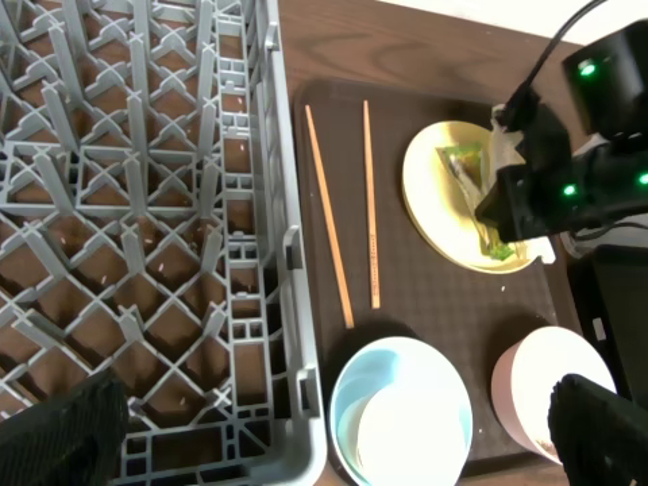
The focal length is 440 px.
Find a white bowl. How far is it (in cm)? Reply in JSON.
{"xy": [552, 353], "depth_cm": 40.5}
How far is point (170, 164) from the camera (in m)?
0.390
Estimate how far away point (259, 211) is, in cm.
38.0
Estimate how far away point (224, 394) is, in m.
0.319
